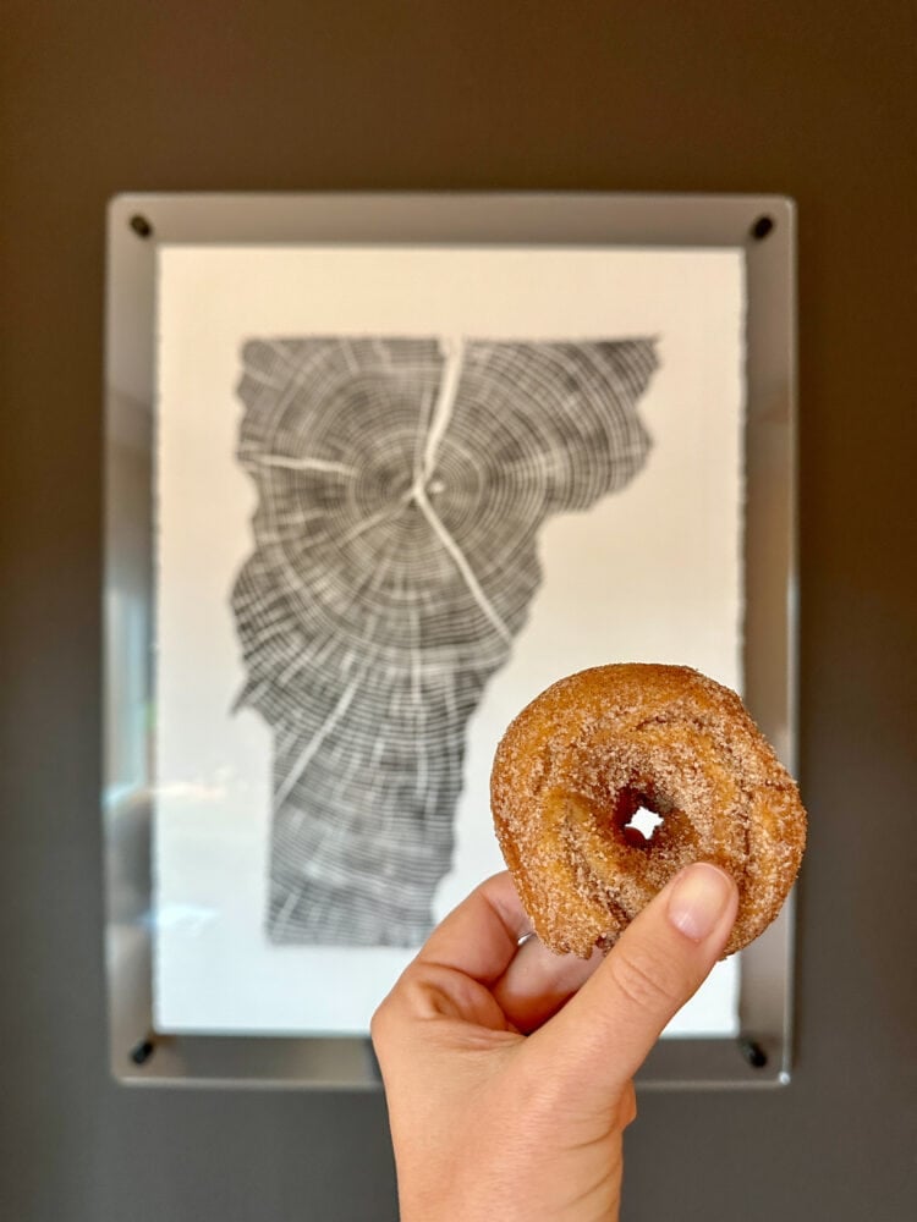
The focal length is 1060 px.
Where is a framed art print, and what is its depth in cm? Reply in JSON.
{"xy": [410, 574], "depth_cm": 71.1}
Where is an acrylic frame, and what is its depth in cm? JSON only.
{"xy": [133, 566], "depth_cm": 72.7}
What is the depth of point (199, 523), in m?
0.722
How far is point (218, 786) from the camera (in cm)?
72.4
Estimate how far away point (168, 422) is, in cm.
72.1
